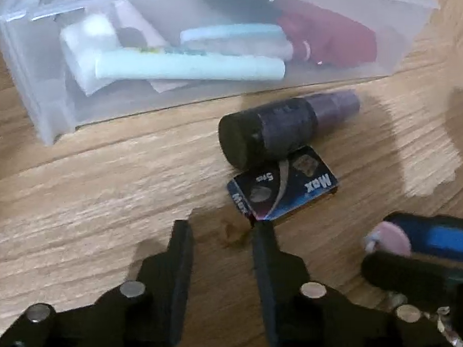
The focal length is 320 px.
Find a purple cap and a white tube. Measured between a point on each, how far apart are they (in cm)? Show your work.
Purple cap: pixel (333, 107), depth ≈ 16.0 cm
White tube: pixel (120, 64), depth ≈ 13.2 cm
Difference across the image ≈ 10.6 cm
Depth difference = 16.0 − 13.2 = 2.8 cm
Total distance = √(difference across the image² + depth difference²) = √(10.6² + 2.8²) = 11.0 cm
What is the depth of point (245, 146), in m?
0.14
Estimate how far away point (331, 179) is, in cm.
14.8
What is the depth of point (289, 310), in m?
0.07
